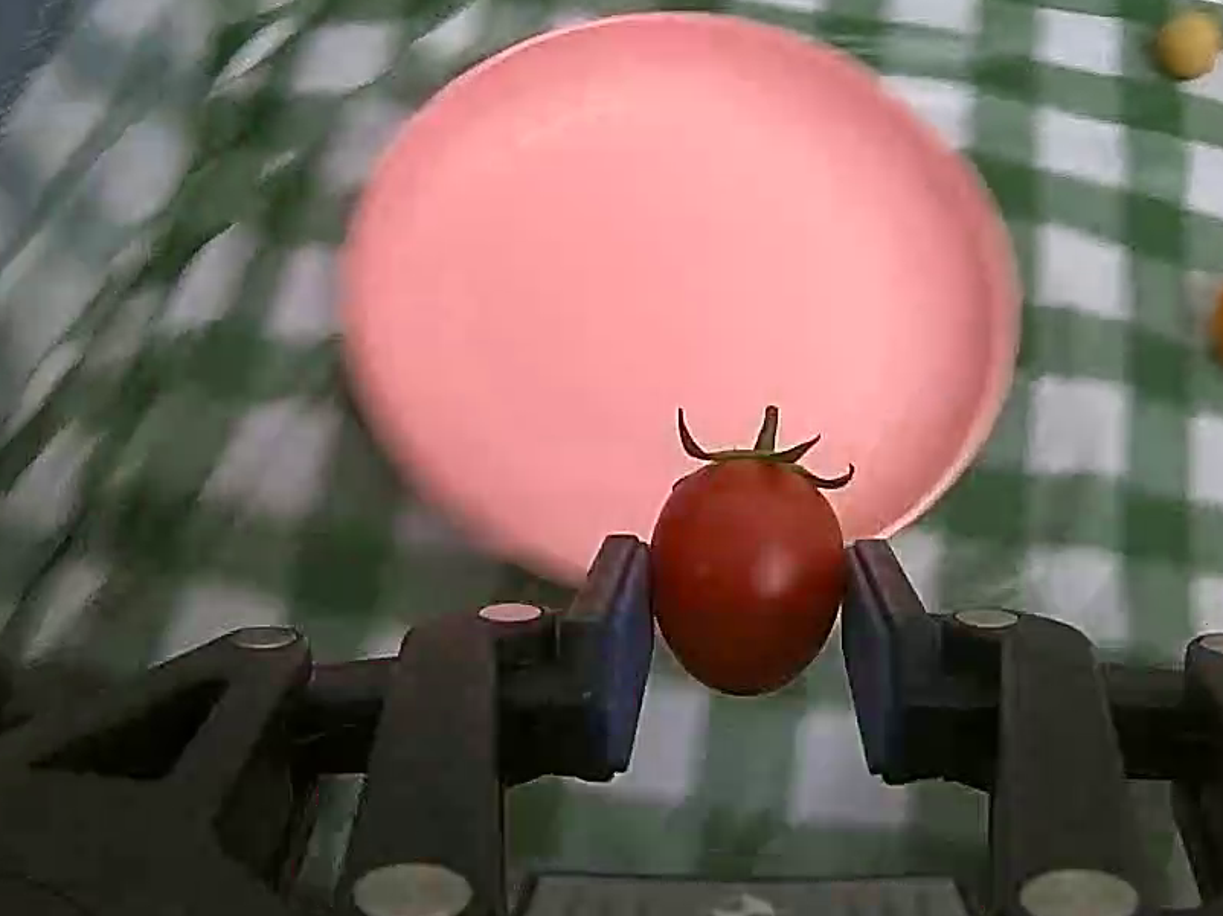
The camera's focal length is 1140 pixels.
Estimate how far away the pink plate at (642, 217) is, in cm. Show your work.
True size ≈ 20.3 cm
Edge pixels: (343, 337), (1006, 237)
Size in the image = √((1006 − 343)² + (337 − 237)²) = 670 px
Distance = focal length × true size ÷ size in the image = 1140 × 20.3 ÷ 670 = 34.5 cm
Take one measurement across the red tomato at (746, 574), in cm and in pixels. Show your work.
True size ≈ 3.3 cm
Edge pixels: (745, 694), (749, 450)
Size in the image = √((749 − 745)² + (694 − 450)²) = 244 px
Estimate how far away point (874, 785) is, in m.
0.292
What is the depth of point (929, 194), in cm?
36.7
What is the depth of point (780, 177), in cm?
37.6
